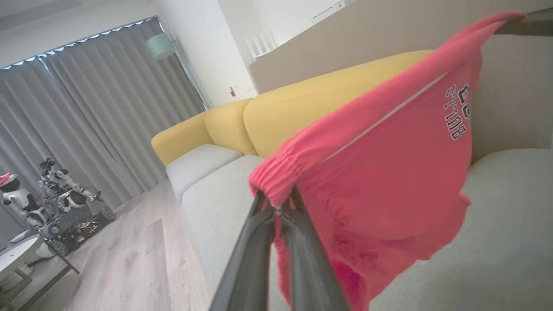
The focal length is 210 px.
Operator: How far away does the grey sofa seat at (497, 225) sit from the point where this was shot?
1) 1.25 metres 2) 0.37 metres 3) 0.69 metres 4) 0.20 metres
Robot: 2
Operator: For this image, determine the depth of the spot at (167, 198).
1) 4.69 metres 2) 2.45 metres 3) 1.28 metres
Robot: 2
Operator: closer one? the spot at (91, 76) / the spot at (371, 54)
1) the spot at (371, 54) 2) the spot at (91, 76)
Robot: 1
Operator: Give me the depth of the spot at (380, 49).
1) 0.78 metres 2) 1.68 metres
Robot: 1
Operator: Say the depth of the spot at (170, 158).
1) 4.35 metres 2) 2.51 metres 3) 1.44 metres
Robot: 2
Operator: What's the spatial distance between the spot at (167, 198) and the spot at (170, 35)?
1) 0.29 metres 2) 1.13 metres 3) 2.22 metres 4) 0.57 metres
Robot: 3
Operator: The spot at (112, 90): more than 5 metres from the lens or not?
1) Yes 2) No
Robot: 2
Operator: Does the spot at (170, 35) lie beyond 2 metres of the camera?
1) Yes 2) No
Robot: 1
